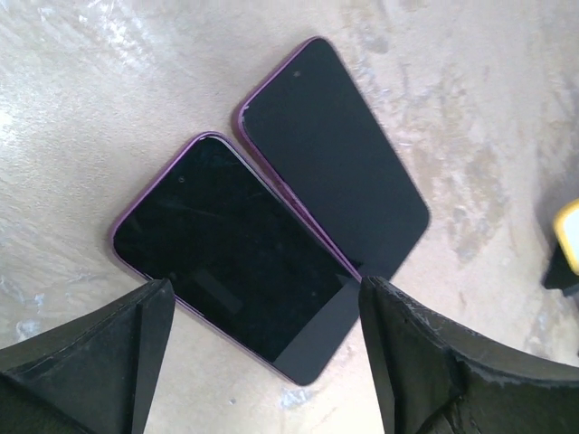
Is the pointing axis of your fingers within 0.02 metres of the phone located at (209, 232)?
no

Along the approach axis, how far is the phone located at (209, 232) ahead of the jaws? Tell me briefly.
About 0.037 metres along the axis.

